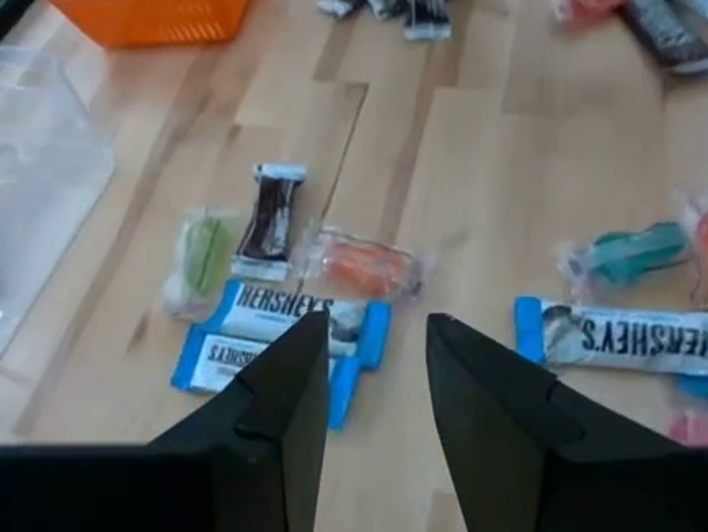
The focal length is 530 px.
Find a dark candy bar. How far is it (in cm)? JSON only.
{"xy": [682, 53], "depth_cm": 30.4}
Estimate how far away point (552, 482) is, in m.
0.06
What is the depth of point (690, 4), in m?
0.32
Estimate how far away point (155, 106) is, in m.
0.39
